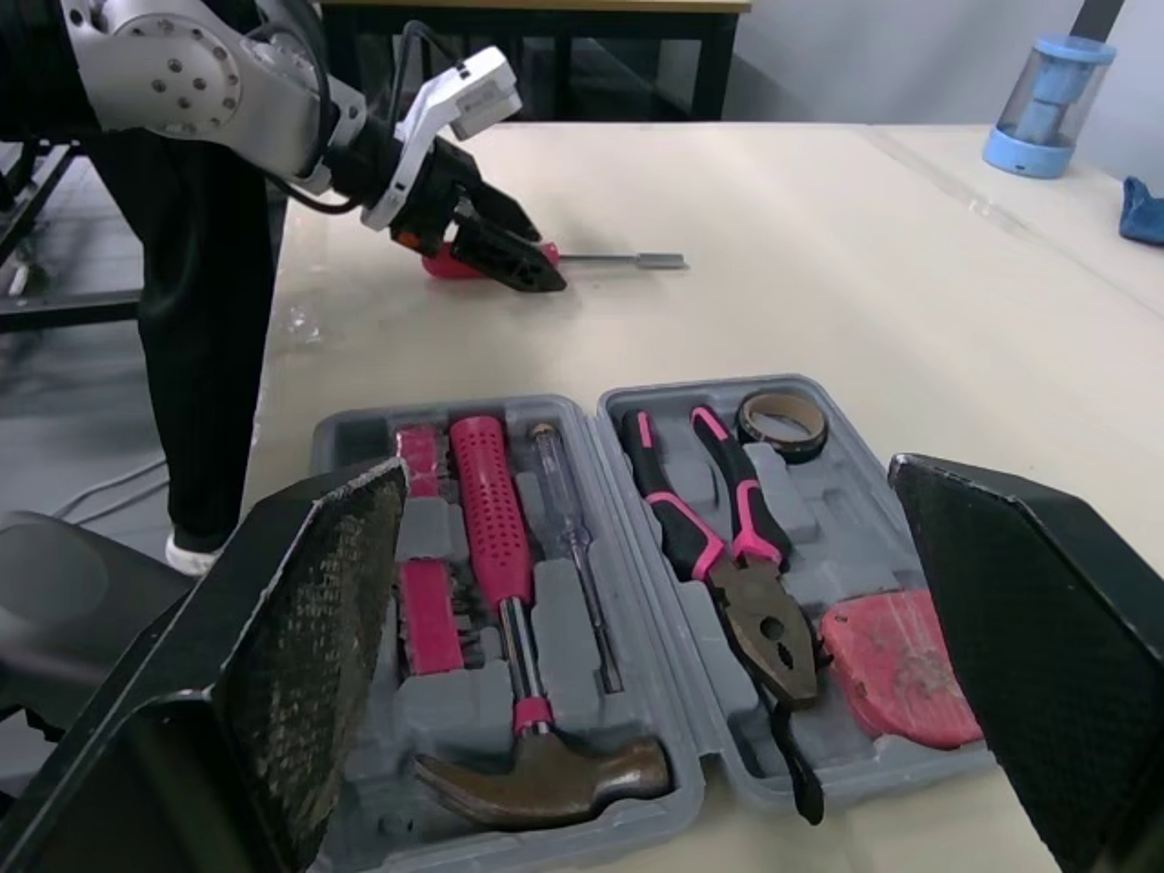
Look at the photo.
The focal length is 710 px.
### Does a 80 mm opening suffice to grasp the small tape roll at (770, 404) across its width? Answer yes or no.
Yes

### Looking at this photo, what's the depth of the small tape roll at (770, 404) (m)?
0.348 m

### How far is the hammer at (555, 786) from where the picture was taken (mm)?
205 mm

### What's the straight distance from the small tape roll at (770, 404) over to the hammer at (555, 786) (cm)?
21.1 cm

